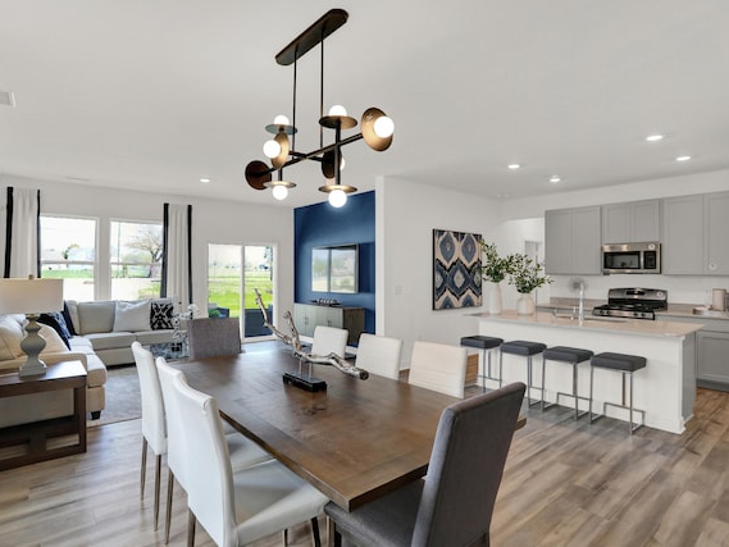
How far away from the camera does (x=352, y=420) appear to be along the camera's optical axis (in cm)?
182

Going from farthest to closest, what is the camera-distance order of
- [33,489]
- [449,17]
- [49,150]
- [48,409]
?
[49,150] > [48,409] > [33,489] > [449,17]

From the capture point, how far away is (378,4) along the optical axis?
2.00m

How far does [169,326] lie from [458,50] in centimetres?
568

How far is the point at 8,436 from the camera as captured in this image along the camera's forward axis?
126 inches

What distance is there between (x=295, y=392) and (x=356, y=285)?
463 cm

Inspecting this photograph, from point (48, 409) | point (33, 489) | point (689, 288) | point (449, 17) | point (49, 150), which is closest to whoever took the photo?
point (449, 17)

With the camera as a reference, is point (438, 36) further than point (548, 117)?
No

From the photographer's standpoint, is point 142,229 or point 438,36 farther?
point 142,229

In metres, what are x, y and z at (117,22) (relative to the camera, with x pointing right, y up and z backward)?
(-1.25, 1.27, -2.17)

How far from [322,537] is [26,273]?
5879mm

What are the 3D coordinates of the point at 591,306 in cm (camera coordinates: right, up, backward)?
(327, -48, -622)

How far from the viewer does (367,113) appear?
1.92 meters

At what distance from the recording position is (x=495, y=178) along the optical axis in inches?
223

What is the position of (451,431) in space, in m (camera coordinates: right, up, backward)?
(0.25, -0.45, -1.22)

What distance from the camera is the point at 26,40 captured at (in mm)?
2347

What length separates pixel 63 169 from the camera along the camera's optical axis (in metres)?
5.32

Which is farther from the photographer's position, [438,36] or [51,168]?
[51,168]

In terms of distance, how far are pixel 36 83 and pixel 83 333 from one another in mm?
4019

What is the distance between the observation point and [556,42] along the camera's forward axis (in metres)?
2.34

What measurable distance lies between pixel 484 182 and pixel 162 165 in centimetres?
415

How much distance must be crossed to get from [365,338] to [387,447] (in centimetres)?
144

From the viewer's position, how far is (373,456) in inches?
58.0
